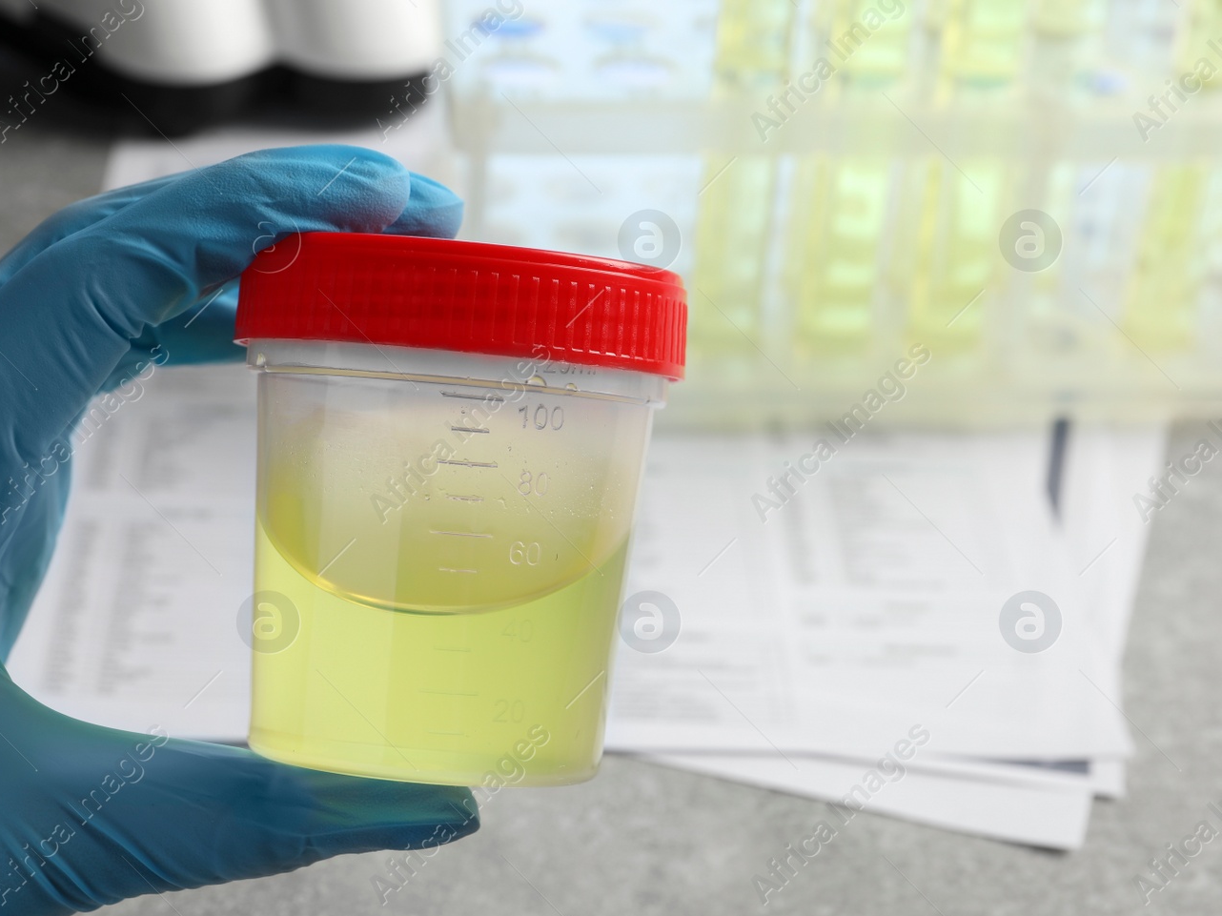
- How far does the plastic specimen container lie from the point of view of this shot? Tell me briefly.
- Somewhere near 10.0 inches.
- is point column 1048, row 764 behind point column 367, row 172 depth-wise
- Yes.
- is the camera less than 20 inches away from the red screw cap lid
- Yes.
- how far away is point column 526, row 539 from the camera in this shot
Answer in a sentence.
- It's roughly 10.0 inches from the lens.
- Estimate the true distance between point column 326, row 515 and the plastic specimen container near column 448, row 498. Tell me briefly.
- Somewhere around 0.7 inches.
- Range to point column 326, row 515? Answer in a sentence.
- I'd estimate 10.1 inches.
